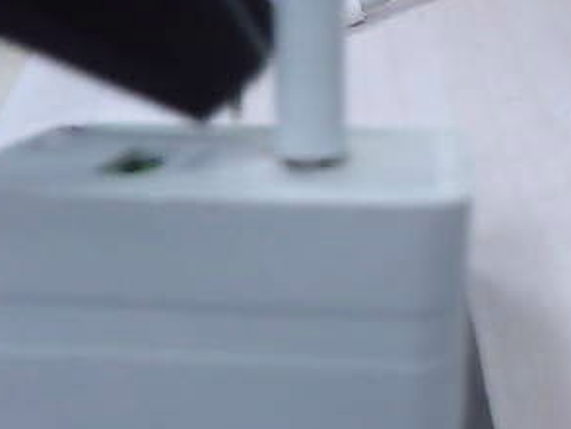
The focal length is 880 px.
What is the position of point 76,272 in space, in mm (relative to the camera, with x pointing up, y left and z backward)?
(-5, 17, -71)

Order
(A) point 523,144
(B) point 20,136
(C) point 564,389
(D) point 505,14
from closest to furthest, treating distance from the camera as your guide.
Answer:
(C) point 564,389 → (A) point 523,144 → (D) point 505,14 → (B) point 20,136

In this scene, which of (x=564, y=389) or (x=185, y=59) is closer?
(x=185, y=59)

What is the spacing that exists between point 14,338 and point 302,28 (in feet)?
0.116

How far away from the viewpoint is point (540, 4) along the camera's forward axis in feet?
0.944

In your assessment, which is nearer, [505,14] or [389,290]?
[389,290]

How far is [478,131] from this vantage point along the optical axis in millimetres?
248

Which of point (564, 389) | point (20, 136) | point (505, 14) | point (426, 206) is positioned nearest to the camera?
point (426, 206)

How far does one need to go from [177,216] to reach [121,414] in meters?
0.018

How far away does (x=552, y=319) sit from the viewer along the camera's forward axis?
0.185m

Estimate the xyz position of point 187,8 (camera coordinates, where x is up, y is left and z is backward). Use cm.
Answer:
(1.9, 0.9, -8.2)

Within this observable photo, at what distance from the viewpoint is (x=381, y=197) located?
0.067 metres

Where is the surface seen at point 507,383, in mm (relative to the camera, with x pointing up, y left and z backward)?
(-34, -45, -177)

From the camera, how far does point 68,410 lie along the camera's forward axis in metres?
0.074

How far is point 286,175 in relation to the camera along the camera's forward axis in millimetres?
75

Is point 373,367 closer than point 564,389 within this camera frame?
Yes

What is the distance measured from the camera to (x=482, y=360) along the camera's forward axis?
0.184 meters

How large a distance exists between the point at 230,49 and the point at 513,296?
0.128 metres

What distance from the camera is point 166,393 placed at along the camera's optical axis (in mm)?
72

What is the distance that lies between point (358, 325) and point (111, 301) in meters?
0.020

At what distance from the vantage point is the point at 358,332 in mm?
69
